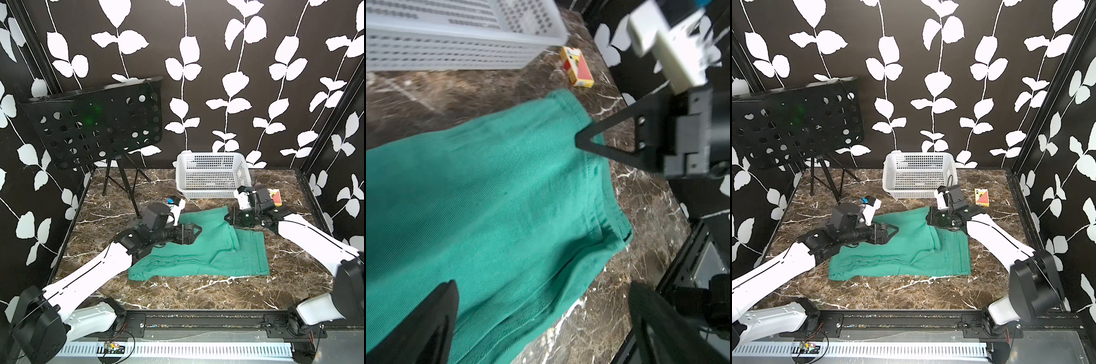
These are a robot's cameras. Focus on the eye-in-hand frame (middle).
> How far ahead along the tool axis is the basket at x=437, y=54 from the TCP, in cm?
25.2
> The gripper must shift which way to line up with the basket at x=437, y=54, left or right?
left
